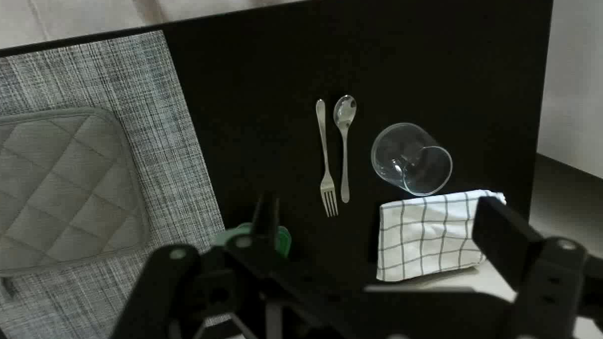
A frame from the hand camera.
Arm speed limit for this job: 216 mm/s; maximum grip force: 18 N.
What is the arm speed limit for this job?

The arm speed limit is 216 mm/s.

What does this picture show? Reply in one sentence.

A robot gripper is above a black surface holding a fork, a spoon, a clear glass, a checked cloth, a woven grey mat with a quilted grey pad on it, and a partly hidden green object.

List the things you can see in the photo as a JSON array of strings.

["fork", "spoon", "clear glass", "white checked cloth", "grey woven mat", "grey quilted pad", "partly hidden green object", "black surface", "black gripper"]

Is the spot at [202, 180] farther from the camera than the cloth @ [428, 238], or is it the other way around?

The cloth @ [428, 238].

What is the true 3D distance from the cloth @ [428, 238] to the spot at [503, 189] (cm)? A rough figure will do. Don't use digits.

Seventeen centimetres.

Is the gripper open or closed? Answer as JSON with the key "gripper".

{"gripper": "open"}

